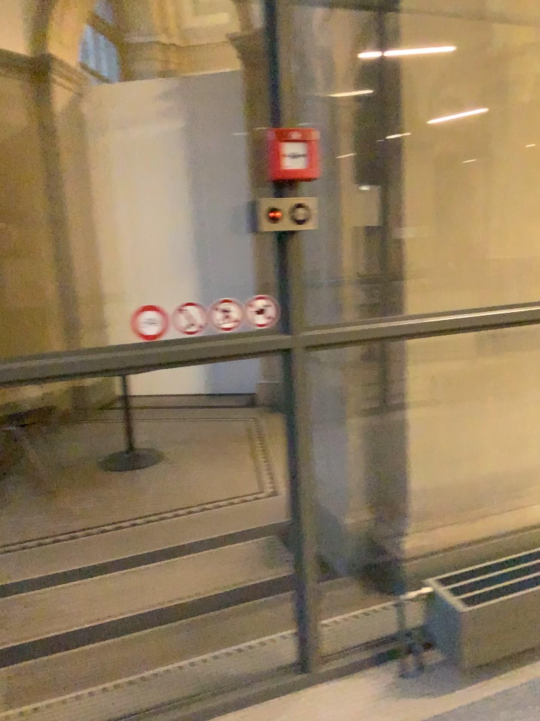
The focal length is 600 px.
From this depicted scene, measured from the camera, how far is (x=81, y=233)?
61.5 inches

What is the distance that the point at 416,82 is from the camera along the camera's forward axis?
7.54 feet

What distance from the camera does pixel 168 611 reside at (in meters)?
2.27

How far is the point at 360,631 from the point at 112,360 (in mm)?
1300

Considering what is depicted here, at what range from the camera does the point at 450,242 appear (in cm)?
246

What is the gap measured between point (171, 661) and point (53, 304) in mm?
1335

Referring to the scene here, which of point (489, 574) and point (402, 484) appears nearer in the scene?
point (489, 574)

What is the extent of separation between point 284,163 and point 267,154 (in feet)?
0.18

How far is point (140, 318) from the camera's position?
64.3 inches

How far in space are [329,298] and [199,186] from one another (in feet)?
3.18

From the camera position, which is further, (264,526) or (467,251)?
(467,251)

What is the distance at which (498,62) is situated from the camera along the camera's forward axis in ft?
7.88

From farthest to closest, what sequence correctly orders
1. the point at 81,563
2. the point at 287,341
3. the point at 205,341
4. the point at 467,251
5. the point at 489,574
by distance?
the point at 467,251 > the point at 81,563 > the point at 489,574 > the point at 287,341 > the point at 205,341

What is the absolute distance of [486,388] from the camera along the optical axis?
2.63 m

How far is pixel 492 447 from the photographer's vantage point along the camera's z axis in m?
2.68

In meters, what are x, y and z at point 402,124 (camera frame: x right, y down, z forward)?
(0.51, -0.88, 2.29)

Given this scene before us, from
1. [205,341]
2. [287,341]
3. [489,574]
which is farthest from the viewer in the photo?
[489,574]

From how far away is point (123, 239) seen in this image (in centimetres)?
160

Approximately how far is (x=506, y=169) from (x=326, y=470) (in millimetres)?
1461

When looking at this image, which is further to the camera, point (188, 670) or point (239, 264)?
point (188, 670)

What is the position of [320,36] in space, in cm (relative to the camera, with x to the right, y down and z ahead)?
(21, -127, 239)

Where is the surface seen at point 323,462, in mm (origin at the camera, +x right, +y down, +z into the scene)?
(209, 418, 2285)

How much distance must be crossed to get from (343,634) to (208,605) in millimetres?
498
